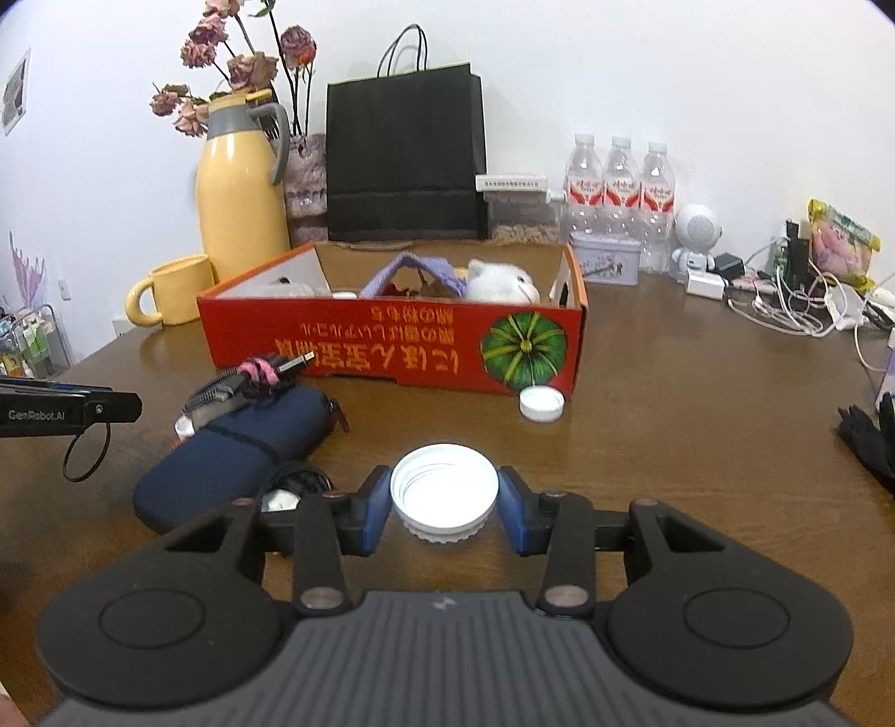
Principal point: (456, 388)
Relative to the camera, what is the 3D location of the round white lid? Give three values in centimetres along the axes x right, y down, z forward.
0.0, 3.8, 13.5
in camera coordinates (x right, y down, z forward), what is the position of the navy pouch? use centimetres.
-11.9, 4.8, 19.7
